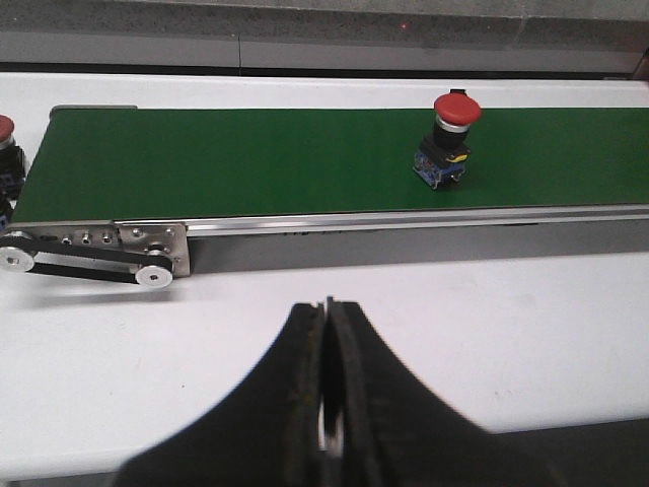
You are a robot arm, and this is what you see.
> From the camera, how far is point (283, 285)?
The camera is 0.439 meters from point (283, 285).
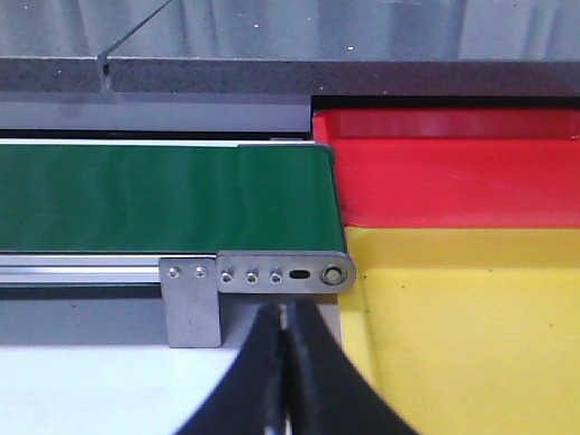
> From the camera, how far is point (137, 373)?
The camera is 0.335 meters from point (137, 373).
